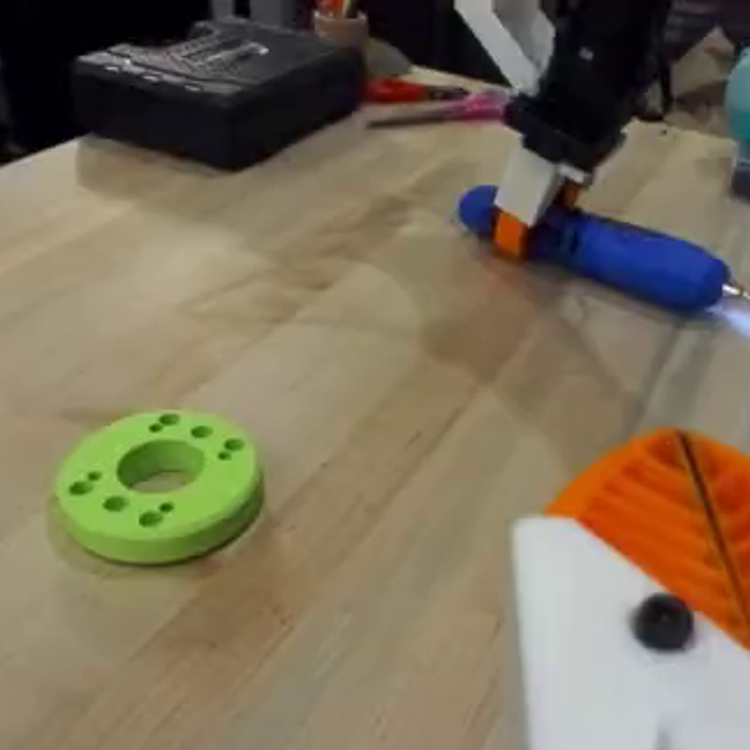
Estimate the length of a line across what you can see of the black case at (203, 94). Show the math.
Physical size ~ 25.8 cm
Opposite edges: (75, 94), (359, 94)
Apparent size = 359 - 75 = 284 px
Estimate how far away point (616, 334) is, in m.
0.561
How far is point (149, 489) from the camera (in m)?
0.399
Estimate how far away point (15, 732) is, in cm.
29.9
